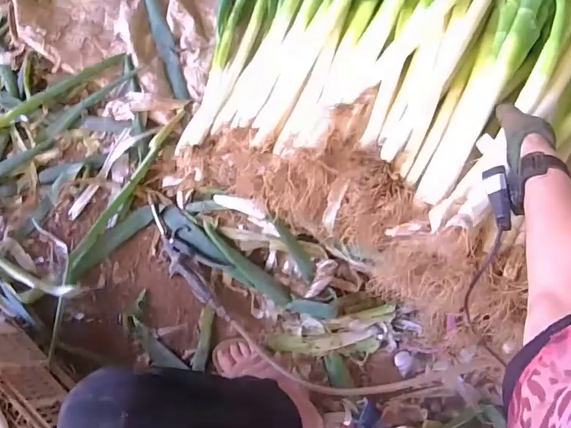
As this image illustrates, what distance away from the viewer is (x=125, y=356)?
856 millimetres

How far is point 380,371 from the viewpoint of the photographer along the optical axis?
2.805 feet

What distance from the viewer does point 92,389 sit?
46.2 centimetres

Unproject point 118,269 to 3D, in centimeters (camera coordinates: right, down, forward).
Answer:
(-33.7, 10.4, 90.9)

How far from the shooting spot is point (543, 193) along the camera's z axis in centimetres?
41.8

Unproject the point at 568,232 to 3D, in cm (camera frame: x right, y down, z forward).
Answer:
(23.8, 0.6, 34.9)

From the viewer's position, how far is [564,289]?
32.0 cm

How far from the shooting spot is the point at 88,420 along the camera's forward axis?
1.413 ft

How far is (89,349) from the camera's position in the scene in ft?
2.864

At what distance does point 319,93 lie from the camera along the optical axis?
0.768 meters

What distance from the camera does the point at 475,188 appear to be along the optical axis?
590 millimetres

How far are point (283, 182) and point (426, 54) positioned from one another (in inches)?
11.87

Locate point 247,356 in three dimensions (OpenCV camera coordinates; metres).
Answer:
(-0.070, 0.257, 0.827)

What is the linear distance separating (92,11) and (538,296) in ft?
3.776
